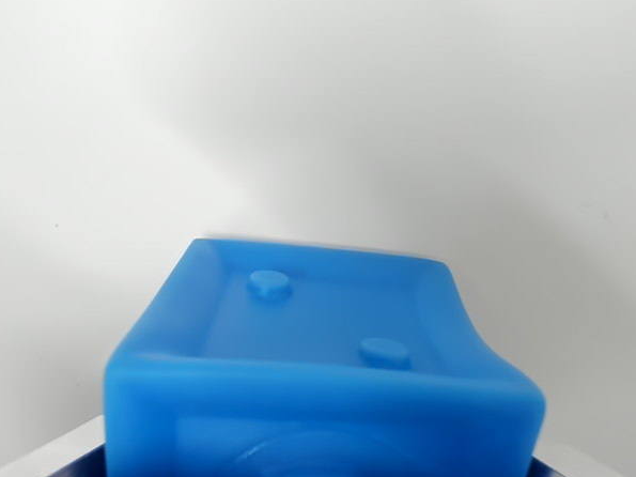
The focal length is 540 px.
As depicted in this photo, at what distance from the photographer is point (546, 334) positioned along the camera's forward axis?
0.12m

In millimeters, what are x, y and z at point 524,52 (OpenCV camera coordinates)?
(40, -36, 105)

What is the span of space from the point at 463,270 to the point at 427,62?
4.4cm

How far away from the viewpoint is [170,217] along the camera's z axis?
11.5 centimetres

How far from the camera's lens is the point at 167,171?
0.367ft

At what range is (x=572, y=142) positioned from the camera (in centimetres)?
11.0

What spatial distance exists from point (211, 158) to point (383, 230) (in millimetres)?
39

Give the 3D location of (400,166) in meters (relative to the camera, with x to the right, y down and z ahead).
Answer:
(0.017, -0.015, 0.111)

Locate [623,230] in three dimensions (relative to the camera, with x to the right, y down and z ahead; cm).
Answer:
(6.5, -0.2, 11.5)

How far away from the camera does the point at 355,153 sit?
0.11m

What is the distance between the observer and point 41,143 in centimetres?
11.0

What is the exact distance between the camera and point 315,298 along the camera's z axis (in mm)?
95

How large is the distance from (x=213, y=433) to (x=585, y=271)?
0.09 meters

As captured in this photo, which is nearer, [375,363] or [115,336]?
[375,363]

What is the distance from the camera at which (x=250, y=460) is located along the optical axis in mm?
72

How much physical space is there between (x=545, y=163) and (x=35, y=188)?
0.10 meters

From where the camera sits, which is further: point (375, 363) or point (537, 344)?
point (537, 344)

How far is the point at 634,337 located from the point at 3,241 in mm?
140

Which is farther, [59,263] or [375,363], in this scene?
[59,263]

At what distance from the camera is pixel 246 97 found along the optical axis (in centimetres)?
10.8

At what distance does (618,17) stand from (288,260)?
0.08 m
